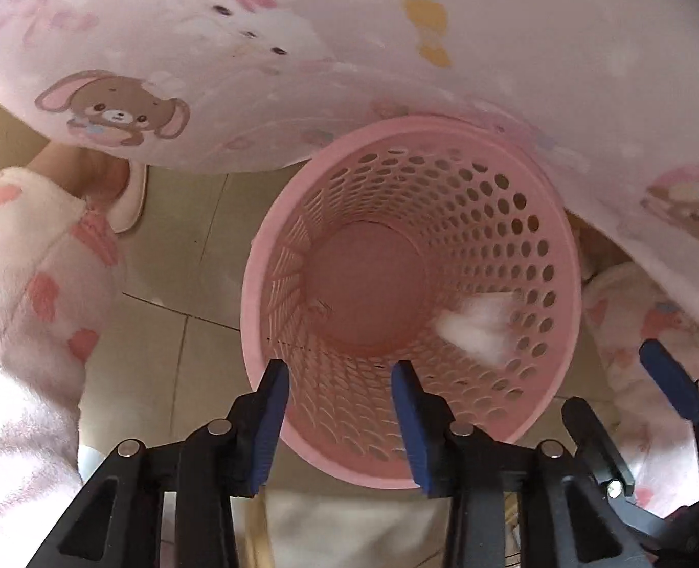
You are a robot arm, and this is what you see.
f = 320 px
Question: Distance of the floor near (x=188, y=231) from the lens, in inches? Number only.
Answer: 13.5

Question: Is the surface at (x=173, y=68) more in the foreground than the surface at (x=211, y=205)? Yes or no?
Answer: Yes.

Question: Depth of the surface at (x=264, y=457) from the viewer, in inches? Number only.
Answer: 3.0

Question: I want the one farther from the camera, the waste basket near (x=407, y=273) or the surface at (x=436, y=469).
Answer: waste basket near (x=407, y=273)

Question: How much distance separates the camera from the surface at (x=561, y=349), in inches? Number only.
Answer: 8.0

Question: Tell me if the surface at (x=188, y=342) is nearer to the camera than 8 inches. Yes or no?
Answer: No.

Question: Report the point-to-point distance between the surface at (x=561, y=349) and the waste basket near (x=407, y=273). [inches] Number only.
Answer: 8.5

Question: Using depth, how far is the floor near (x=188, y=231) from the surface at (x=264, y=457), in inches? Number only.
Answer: 13.2

